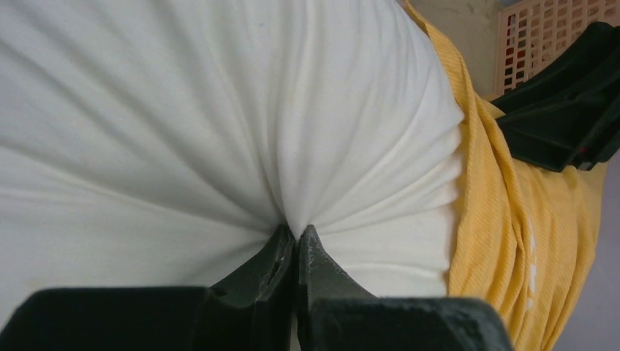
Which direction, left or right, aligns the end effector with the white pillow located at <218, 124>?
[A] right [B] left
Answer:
B
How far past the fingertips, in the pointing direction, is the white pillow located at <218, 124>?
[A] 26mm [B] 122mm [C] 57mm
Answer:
A
